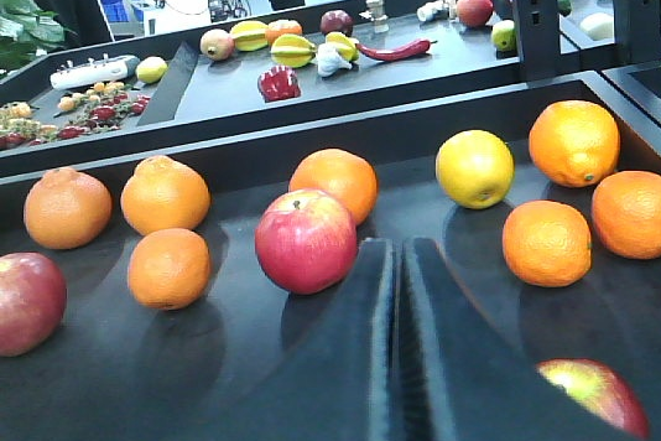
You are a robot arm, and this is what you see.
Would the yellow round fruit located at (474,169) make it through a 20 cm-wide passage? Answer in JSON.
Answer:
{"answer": true}
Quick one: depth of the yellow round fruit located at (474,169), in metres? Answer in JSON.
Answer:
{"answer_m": 0.645}
